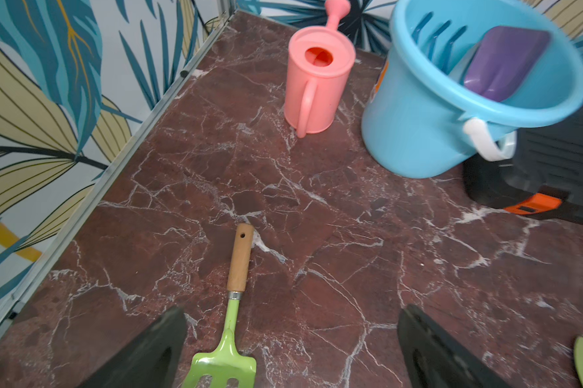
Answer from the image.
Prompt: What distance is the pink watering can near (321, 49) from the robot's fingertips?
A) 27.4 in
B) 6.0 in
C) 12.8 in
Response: C

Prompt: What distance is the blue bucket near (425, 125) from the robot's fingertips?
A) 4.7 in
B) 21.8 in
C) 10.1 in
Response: C

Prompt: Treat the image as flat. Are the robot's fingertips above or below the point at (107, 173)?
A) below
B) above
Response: A

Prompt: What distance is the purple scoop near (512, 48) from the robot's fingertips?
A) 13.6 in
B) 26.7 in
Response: A

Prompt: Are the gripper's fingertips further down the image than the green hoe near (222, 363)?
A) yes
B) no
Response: B

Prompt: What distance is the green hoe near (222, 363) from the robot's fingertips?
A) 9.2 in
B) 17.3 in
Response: A

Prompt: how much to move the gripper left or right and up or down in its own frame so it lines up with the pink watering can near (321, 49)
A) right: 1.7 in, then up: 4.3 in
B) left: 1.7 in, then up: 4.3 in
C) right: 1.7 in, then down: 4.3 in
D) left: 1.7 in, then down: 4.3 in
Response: A

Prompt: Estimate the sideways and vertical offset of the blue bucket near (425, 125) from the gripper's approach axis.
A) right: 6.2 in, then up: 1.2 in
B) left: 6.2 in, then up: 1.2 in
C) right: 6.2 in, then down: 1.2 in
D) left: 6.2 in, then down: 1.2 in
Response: A

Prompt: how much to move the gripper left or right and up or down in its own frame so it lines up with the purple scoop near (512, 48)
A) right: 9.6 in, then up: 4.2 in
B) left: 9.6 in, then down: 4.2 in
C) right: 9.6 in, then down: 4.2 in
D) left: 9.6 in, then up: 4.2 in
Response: A

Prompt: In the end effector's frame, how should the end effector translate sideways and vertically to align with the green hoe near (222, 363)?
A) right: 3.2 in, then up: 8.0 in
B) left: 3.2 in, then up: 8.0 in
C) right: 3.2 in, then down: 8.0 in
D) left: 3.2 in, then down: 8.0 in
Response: D

